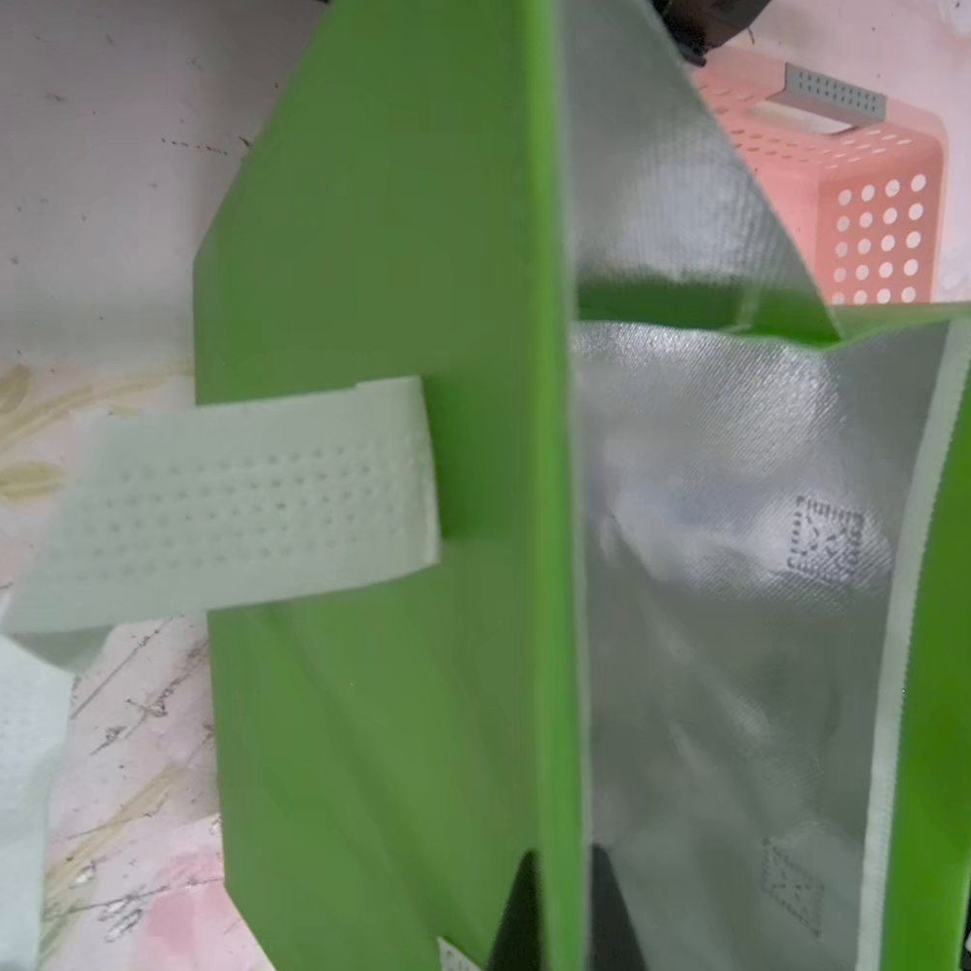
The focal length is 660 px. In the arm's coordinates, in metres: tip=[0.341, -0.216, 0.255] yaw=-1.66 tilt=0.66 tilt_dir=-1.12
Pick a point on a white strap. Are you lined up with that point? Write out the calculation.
White strap: pixel (259, 500)
Going straight down, the gripper lands at: (264, 565)
Offset right in the picture ≈ -0.035 m
Offset up in the picture ≈ 0.053 m
Picture right, in the arm's axes = (cos(yaw), sin(yaw)) = (cos(-1.66), sin(-1.66)) = (-0.089, -0.996)
Picture up, in the arm's axes = (-sin(yaw), cos(yaw)) = (0.996, -0.089)
Move = offset right · picture right + offset up · picture up = -0.035 · (-0.089, -0.996) + 0.053 · (0.996, -0.089) = (0.056, 0.030) m
New position = tip + move = (0.341, -0.216) + (0.056, 0.030) = (0.397, -0.186) m
Distance to move = √(0.056² + 0.030²) = 0.064 m
Lined up (within 0.02 m)? 0.064 ≥ 0.02, so no
